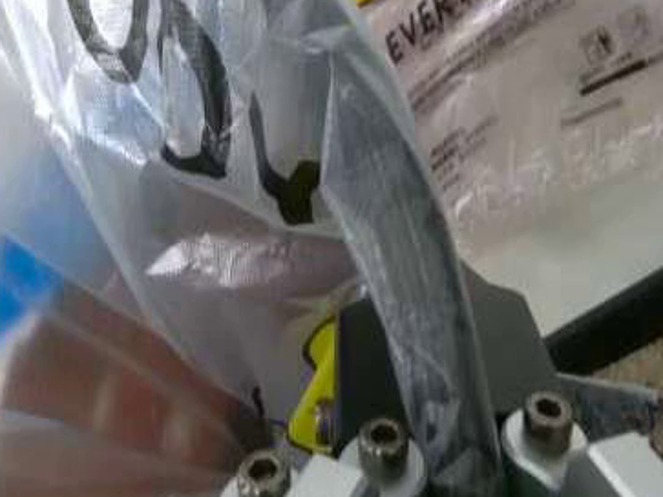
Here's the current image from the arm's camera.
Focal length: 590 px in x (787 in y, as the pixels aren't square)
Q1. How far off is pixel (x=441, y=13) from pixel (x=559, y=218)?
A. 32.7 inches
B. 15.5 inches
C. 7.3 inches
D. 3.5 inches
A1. C

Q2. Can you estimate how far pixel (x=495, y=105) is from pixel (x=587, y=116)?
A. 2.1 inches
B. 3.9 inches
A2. A

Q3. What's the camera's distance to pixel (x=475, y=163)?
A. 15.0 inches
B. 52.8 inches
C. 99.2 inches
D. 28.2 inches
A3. A

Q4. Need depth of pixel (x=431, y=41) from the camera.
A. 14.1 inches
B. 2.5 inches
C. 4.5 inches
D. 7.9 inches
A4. A

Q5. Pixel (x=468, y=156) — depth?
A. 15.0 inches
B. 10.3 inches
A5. A

